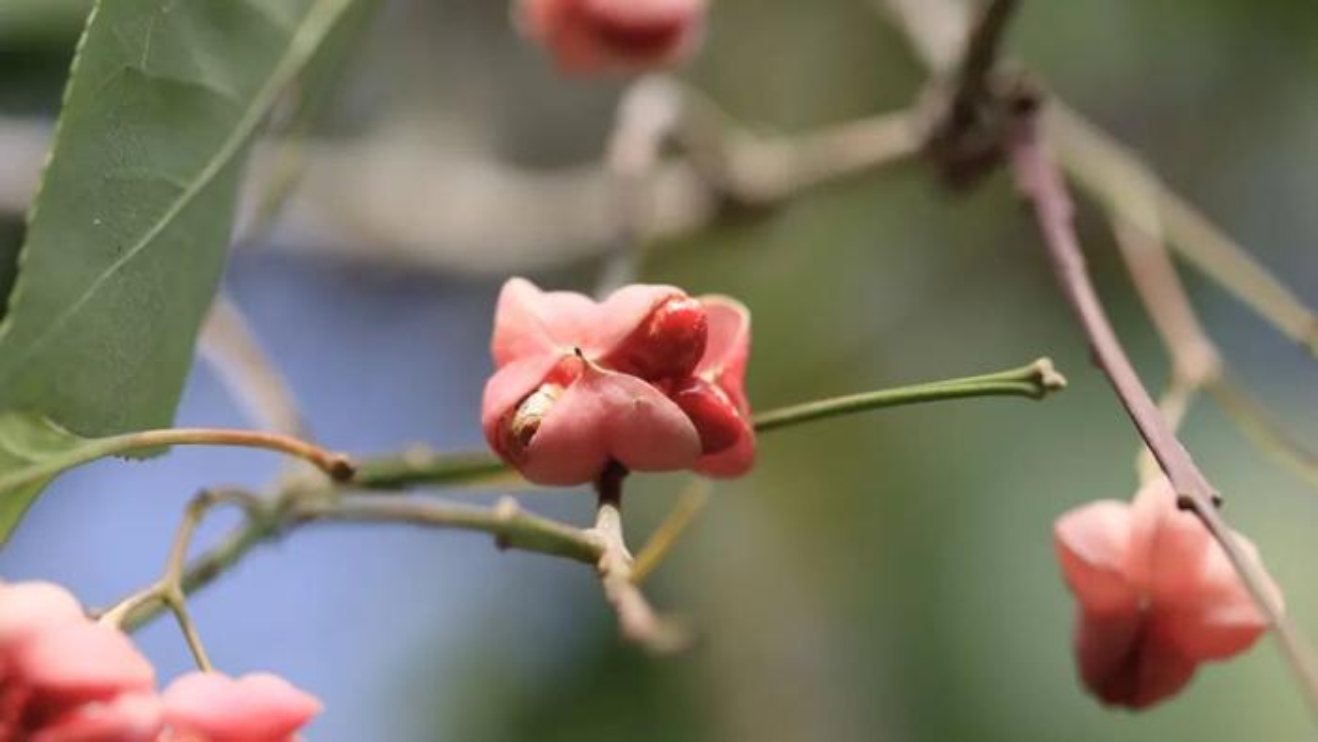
**From the image, estimate how long the green stem @ 765,420 really is.**
0.033 metres

**Please, the length of the pink seed pod @ 612,381?**
0.011 metres

